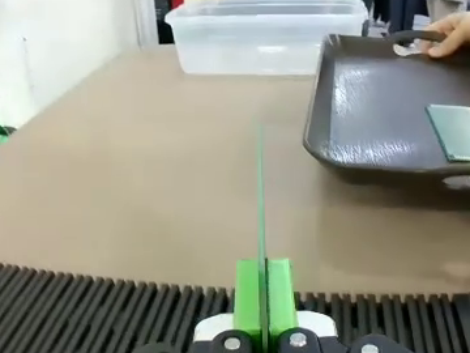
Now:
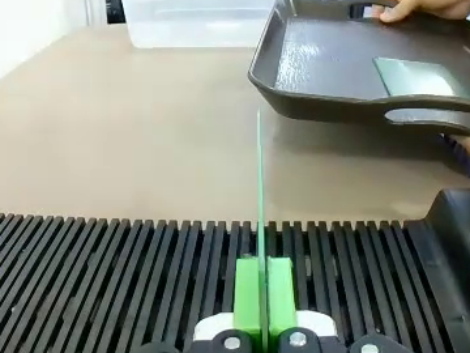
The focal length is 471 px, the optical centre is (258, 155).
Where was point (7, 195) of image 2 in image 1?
[54, 243]
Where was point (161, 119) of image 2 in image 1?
[210, 160]
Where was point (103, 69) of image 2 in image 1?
[152, 99]
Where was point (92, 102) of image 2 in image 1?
[140, 137]
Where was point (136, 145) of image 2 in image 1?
[185, 191]
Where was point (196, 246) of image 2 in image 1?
hidden
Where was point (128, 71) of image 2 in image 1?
[177, 101]
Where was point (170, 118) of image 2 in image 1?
[219, 159]
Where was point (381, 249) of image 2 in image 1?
[428, 324]
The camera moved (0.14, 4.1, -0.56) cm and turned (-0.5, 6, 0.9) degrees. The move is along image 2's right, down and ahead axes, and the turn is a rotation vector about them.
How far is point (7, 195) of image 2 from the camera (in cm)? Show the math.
Same point in image 1: (54, 243)
Lens distortion: too large to triangulate
Depth by eye ≈ 35.2 cm
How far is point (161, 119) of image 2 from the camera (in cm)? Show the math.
Same point in image 1: (210, 160)
Lens distortion: small
With the camera's turn undone = (210, 160) rotated by (0.5, -6, -0.9) degrees = (160, 157)
Shift in y = 157 - 119 = 38 px
Pixels from centre = 157 - 155 = 2 px
Depth = (focal length * move down - pixels from centre * move ahead) / shift = (471 * 4.1 - 2 * (-0.56)) / 38 = (1931.1 - (-1.12)) / 38 = 1932.22 / 38 = 50.8 cm
